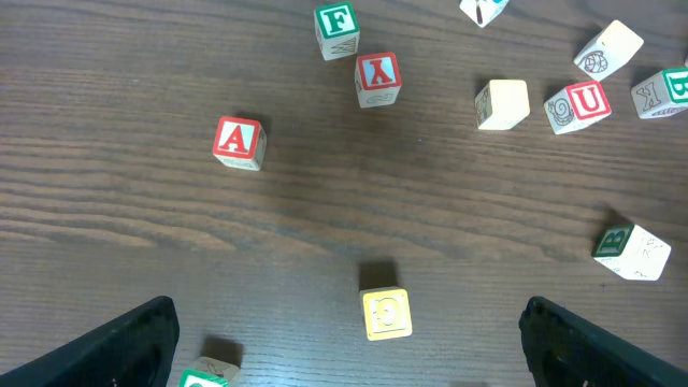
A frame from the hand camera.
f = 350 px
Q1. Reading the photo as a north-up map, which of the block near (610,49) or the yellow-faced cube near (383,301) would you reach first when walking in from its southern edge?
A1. the yellow-faced cube

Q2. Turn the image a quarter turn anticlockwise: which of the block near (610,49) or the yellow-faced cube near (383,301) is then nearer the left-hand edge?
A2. the block

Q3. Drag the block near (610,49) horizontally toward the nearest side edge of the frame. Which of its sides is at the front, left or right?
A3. right

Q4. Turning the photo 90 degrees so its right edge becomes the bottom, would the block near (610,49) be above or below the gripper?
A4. below

